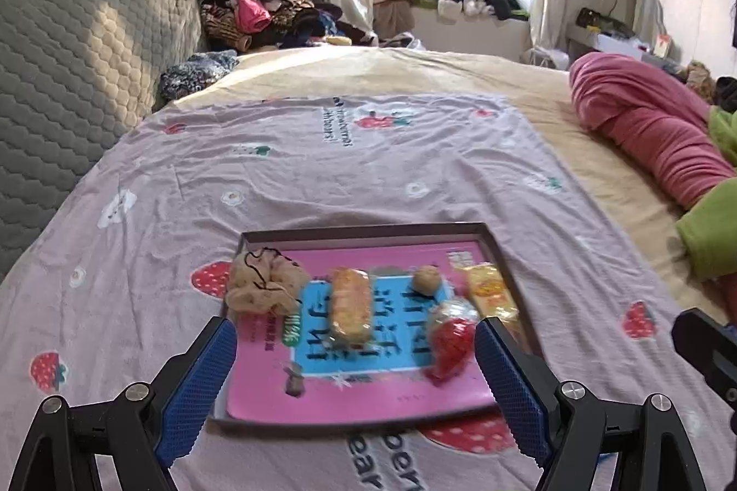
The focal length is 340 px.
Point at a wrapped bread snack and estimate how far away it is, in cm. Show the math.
Position in the image: (349, 311)
Opposite edges: (329, 306), (372, 308)
Apparent size = sqrt((372 - 329)^2 + (308 - 306)^2) = 43 px
Physical size ≈ 4.2 cm
Distance from the camera = focal length * physical size / apparent size = 340 * 4.2 / 43 = 33.2 cm
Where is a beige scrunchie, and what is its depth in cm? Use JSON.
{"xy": [263, 286], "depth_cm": 31.1}
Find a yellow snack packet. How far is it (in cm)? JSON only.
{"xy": [490, 292], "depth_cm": 33.2}
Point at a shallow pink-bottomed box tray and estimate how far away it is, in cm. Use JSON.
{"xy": [364, 231], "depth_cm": 41.0}
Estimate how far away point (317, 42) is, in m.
1.580
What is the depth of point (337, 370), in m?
0.298
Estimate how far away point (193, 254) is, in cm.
40.2
